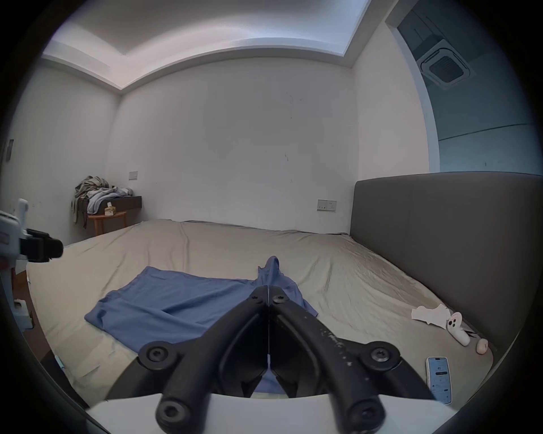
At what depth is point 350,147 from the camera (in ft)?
4.285

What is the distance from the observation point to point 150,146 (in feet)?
4.525

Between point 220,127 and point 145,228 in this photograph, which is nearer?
point 145,228

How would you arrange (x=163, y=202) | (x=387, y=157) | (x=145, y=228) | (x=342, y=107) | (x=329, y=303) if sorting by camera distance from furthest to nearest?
(x=163, y=202) → (x=342, y=107) → (x=145, y=228) → (x=387, y=157) → (x=329, y=303)

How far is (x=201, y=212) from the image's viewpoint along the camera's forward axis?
4.836 ft

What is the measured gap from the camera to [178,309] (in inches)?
14.02

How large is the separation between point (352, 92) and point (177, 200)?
84.68 inches

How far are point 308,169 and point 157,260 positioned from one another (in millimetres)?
1303

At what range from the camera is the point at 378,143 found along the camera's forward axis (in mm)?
971

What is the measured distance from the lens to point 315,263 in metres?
0.776

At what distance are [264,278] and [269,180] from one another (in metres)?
0.977

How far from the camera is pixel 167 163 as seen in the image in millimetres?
1408

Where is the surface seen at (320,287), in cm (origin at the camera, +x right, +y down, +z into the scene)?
(18.3, 26.6, 55.6)

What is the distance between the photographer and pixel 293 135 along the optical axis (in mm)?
1321

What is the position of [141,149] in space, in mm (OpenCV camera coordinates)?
(-1544, -814, 1384)

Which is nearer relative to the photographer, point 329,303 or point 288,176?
point 329,303

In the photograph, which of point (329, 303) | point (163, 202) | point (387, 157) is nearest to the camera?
point (329, 303)

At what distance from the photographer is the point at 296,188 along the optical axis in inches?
54.93

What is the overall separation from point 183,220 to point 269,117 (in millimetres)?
1321

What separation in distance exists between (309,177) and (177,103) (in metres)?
1.661

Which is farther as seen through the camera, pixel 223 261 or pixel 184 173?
pixel 184 173

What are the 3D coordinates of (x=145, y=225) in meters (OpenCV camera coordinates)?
(-1.156, 0.075, 1.174)

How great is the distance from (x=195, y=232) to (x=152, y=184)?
930 millimetres
